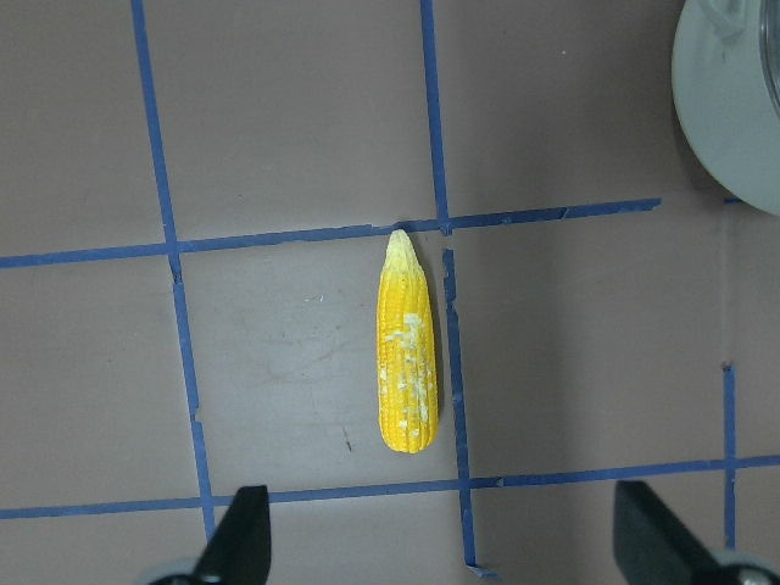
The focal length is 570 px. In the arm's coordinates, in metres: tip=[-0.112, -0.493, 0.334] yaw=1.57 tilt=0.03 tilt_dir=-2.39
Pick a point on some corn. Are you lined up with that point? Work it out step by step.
Corn: pixel (405, 323)
Where the gripper would land: (419, 334)
Error right in the image ≈ -0.011 m
Error up in the image ≈ 0.008 m
Image right, in the arm's axes = (cos(yaw), sin(yaw)) = (cos(1.57), sin(1.57)) = (0.001, 1.000)
Image up, in the arm's axes = (-sin(yaw), cos(yaw)) = (-1.000, 0.001)
Move = error right × image right + error up × image up = -0.011 × (0.001, 1.000) + 0.008 × (-1.000, 0.001) = (-0.008, -0.011) m
New position = tip + move = (-0.112, -0.493) + (-0.008, -0.011) = (-0.120, -0.504) m
Length of the move = √((-0.008)² + (-0.011)²) = 0.014 m
Lined up (within 0.02 m)? 0.014 < 0.02, so yes
